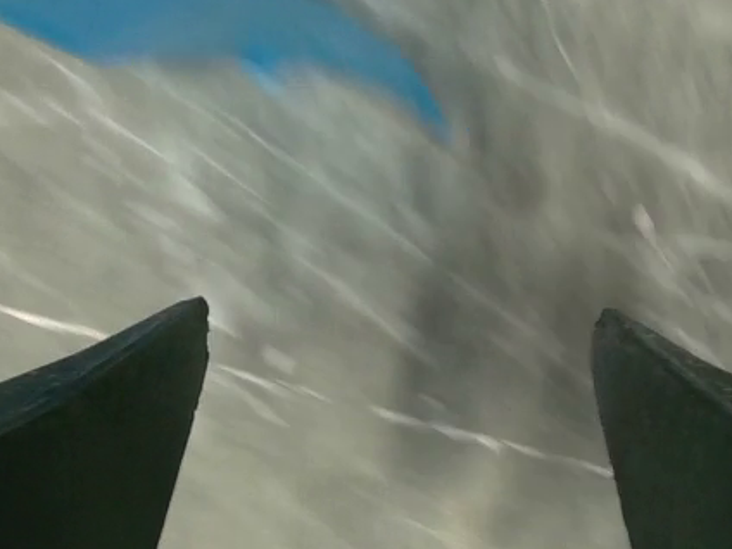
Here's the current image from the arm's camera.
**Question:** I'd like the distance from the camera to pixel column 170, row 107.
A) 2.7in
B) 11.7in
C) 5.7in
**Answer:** B

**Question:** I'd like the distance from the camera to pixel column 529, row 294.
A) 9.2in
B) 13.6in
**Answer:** A

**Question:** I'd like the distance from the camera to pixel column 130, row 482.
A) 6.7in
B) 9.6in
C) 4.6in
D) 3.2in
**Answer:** C

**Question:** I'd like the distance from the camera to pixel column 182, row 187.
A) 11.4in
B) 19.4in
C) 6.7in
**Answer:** A

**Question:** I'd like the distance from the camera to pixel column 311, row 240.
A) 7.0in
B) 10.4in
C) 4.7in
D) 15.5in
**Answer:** B

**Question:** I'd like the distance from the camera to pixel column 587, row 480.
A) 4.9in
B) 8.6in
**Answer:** B

